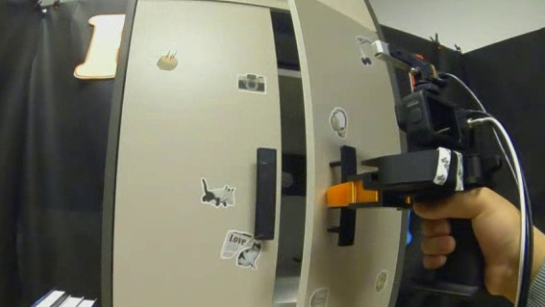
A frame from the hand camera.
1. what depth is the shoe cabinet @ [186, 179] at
0.425m
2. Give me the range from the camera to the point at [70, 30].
0.847m
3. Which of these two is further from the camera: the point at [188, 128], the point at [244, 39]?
the point at [244, 39]
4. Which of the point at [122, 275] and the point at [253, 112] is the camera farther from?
the point at [253, 112]
